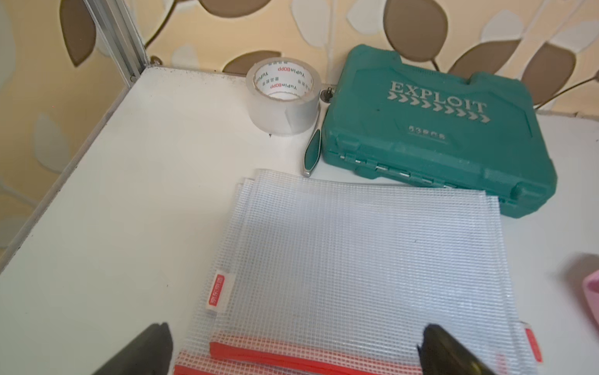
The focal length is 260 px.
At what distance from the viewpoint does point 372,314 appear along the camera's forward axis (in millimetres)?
227

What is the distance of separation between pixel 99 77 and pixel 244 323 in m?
0.389

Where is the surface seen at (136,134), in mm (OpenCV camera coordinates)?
(-209, -63, 328)

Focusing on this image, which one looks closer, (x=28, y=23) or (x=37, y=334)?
(x=37, y=334)

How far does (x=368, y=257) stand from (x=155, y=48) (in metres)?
0.437

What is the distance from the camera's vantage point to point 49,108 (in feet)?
1.020

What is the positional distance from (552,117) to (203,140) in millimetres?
511

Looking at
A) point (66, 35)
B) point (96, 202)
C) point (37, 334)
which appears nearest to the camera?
point (37, 334)

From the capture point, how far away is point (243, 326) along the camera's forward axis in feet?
0.698

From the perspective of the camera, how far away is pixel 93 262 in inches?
9.38

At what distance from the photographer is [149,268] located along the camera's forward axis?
0.239 metres

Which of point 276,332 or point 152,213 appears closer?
point 276,332

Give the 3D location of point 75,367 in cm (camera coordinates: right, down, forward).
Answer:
(-17.4, 13.0, 19.5)

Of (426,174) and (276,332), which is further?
(426,174)

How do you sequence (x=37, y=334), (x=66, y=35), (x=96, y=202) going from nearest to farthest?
(x=37, y=334), (x=96, y=202), (x=66, y=35)

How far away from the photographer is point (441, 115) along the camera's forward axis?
0.302 meters

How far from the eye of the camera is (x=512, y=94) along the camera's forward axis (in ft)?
1.084

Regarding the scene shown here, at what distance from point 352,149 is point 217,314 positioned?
0.648 ft

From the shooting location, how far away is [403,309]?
0.763 ft

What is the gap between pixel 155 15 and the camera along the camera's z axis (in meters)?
0.381

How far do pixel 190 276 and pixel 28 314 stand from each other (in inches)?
5.15

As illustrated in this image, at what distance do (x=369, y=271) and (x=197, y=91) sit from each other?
0.329 m

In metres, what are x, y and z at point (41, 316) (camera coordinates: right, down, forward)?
(-0.217, 0.102, 0.212)
